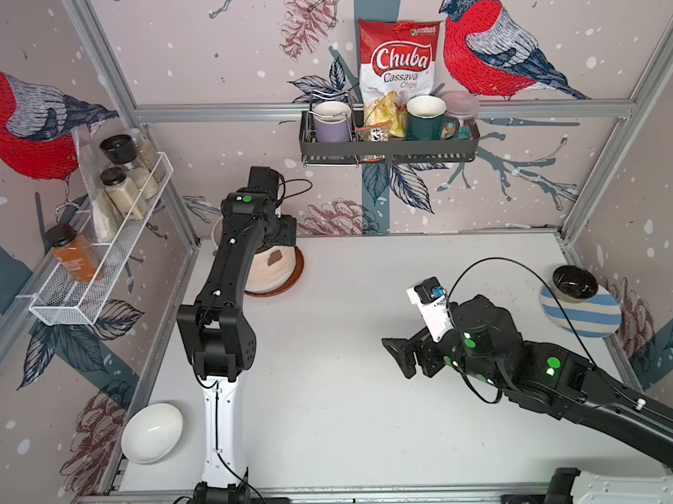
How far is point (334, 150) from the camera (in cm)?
88.5
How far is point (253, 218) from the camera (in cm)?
67.6
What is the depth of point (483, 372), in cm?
53.6
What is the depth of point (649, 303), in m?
0.944
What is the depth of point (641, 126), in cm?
96.1
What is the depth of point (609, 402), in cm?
45.6
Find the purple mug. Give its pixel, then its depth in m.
(332, 119), 0.810 m
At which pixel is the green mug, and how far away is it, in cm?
(426, 115), 80.7 cm
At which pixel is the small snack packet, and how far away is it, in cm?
(373, 133), 86.0 cm
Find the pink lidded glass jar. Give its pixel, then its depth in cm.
(462, 105), 86.2 cm
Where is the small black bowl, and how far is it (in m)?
(572, 283), 1.078 m
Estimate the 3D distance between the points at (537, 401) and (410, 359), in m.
0.191
